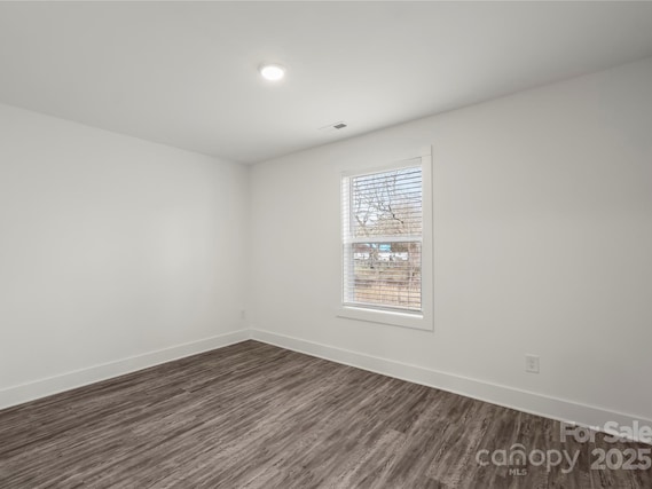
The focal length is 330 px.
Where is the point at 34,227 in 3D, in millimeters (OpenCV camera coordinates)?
(-2617, -154, 2894)

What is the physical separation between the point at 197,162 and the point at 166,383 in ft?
8.69

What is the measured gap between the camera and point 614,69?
8.00ft

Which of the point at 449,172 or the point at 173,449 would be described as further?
the point at 449,172

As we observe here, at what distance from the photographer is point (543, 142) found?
2693 millimetres

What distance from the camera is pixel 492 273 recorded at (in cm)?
292

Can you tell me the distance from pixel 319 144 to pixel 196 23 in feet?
7.57

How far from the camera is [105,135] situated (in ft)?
11.1

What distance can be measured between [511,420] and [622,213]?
1681mm

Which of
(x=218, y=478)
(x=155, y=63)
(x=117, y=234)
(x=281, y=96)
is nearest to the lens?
(x=218, y=478)

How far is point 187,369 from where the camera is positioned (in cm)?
362

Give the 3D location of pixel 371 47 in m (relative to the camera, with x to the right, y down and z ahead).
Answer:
(0.29, -1.25, 2.14)

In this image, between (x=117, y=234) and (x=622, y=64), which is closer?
(x=622, y=64)

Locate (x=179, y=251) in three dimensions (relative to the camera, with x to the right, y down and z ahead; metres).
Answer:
(-1.81, 0.08, 4.04)

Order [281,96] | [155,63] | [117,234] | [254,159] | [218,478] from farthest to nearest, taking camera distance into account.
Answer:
[254,159] > [117,234] > [281,96] > [155,63] > [218,478]

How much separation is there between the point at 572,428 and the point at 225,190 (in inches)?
171

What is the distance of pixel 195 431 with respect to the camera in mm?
2397

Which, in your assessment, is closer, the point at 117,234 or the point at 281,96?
the point at 281,96

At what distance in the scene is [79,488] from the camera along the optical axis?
1.79 metres

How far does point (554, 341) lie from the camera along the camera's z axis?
264 cm

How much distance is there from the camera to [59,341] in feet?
9.94

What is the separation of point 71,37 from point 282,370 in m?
3.28

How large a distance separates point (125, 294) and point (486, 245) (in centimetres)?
363
